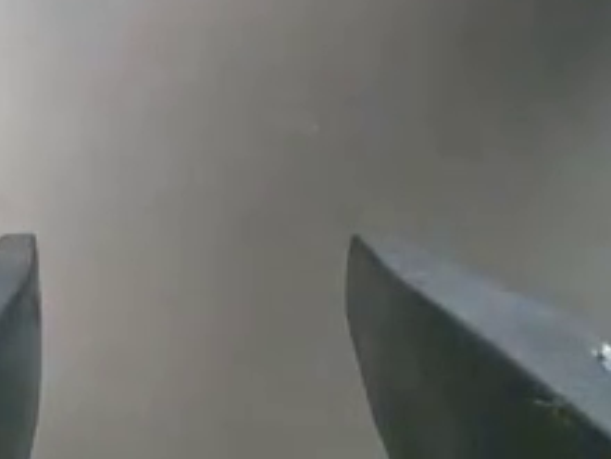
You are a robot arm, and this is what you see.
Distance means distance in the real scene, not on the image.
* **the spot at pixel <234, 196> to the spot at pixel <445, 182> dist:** 85 mm
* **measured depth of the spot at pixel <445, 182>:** 363 mm
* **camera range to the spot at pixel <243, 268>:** 322 mm
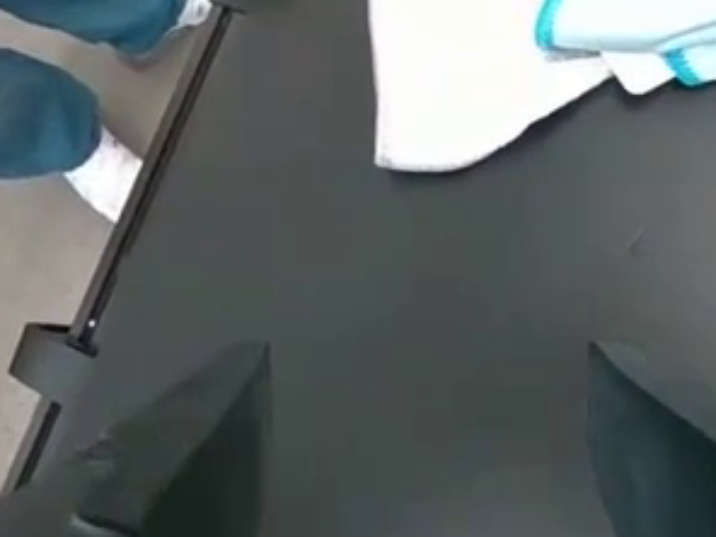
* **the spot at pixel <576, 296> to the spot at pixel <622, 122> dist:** 67 mm
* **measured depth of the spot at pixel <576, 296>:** 287 mm
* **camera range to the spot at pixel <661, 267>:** 280 mm
